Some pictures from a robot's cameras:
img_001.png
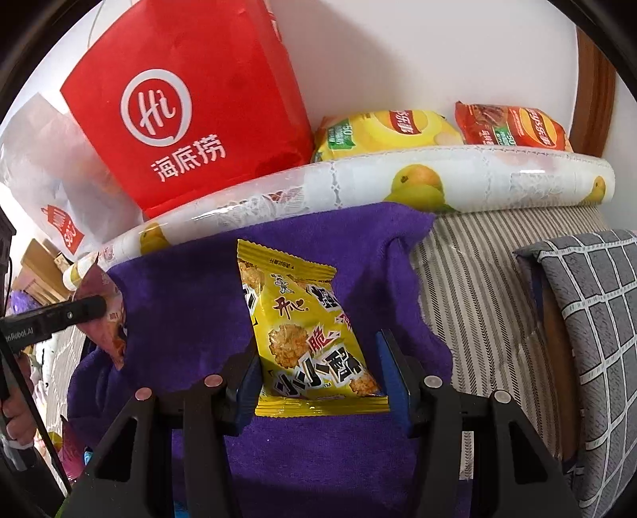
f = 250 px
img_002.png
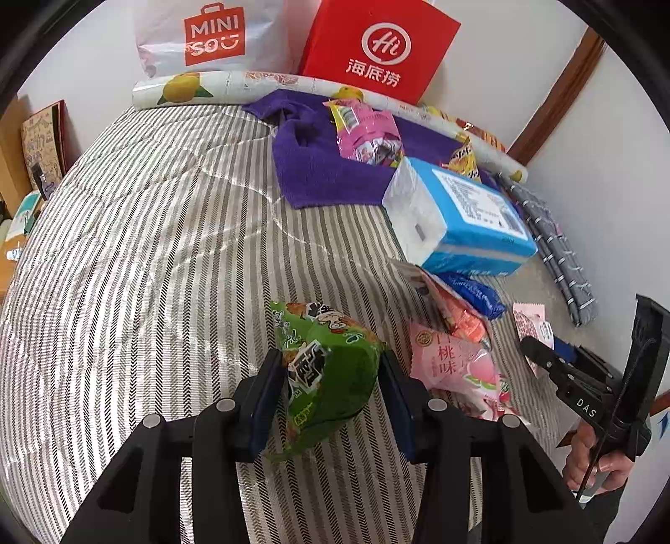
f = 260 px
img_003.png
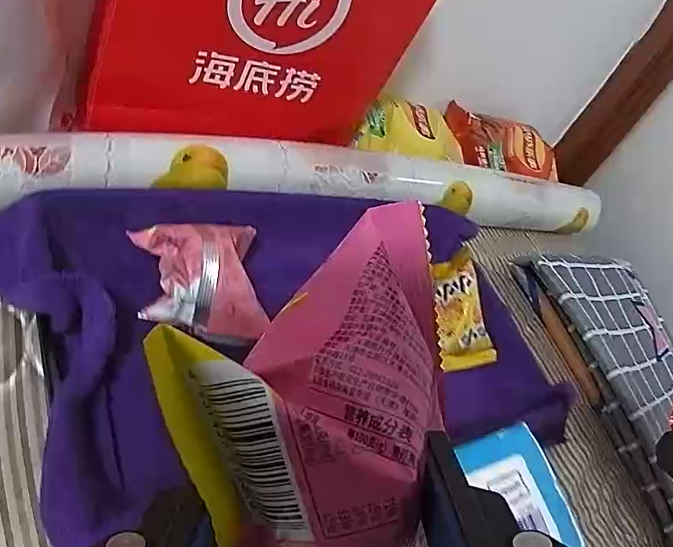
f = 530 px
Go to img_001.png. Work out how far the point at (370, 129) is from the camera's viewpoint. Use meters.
Judging by eye, the point at (370, 129) is 0.216 meters from the camera.
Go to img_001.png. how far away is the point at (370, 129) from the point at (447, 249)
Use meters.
The straight-line distance between the point at (447, 249) and the point at (370, 129) is 0.141 meters.
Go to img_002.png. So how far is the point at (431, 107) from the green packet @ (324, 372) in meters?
The real-world distance between the point at (431, 107) and the green packet @ (324, 372) is approximately 0.596 meters.
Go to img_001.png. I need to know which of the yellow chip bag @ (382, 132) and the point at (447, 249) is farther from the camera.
Between the yellow chip bag @ (382, 132) and the point at (447, 249), the one lying at greater depth is the yellow chip bag @ (382, 132).
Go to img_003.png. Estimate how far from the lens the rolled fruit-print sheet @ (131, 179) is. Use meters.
The estimated depth of the rolled fruit-print sheet @ (131, 179) from the camera is 0.306 meters.
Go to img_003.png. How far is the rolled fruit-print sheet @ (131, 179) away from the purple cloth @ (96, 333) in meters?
The rolled fruit-print sheet @ (131, 179) and the purple cloth @ (96, 333) sit about 0.110 meters from each other.
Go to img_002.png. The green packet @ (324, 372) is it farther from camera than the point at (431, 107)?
No.
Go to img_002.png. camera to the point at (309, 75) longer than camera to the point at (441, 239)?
Yes.
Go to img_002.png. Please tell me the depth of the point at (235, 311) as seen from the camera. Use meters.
The range from the camera to the point at (235, 311) is 0.141 meters.
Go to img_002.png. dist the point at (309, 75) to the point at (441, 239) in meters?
The distance from the point at (309, 75) to the point at (441, 239) is 0.373 meters.
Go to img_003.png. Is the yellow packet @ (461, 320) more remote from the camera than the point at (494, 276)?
No.
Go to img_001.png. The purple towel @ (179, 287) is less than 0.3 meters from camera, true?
Yes.
